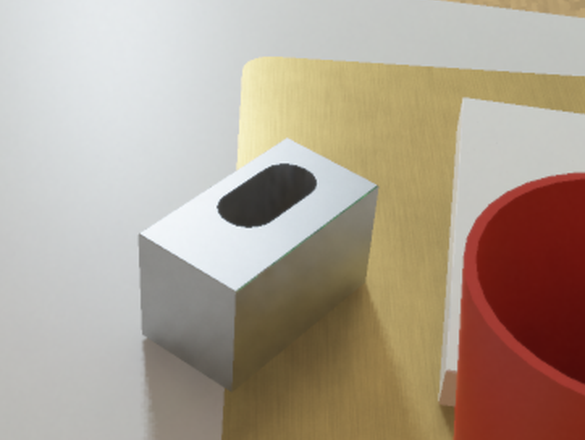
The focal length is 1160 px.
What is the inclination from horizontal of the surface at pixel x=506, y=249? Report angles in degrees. 83
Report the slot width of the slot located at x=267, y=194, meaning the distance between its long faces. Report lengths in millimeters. 20
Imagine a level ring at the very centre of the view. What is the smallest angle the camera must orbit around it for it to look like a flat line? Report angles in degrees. 38
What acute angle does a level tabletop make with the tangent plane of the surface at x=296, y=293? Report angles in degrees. 90
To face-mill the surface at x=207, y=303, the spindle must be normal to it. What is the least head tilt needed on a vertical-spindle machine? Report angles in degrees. 90
